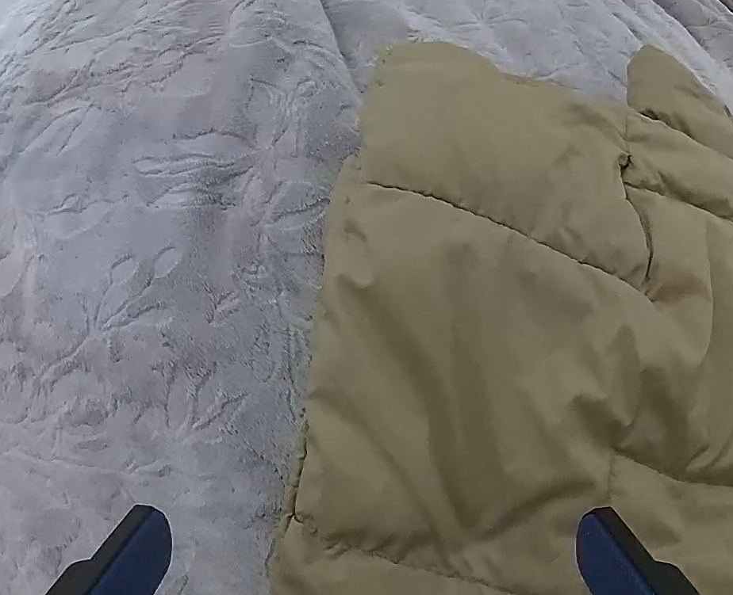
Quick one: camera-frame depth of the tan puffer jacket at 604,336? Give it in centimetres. Roughly 15.1 cm from the viewpoint.
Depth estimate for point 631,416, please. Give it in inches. Depth: 5.9 in.
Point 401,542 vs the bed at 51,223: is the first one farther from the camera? no
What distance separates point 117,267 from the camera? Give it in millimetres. The depth is 205 mm.
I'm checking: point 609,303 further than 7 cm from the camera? yes
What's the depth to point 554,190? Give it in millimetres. The depth is 166 mm.
